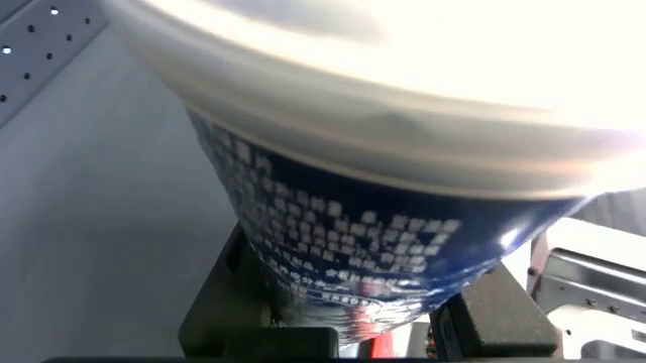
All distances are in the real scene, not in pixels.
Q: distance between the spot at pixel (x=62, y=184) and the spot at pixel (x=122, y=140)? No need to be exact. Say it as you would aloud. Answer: Five centimetres
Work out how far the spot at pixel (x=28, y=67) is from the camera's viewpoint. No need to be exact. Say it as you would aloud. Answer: Twenty-five centimetres
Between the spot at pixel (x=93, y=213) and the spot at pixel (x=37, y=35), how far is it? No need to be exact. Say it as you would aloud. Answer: Fifteen centimetres
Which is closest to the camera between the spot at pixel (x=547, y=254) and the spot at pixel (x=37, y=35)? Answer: The spot at pixel (x=37, y=35)
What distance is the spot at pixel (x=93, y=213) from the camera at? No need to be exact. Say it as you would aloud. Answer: Twenty-one centimetres
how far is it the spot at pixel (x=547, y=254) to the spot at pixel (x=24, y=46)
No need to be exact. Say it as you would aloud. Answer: Fifty-seven centimetres
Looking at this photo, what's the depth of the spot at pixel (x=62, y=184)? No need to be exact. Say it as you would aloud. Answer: Twenty-two centimetres
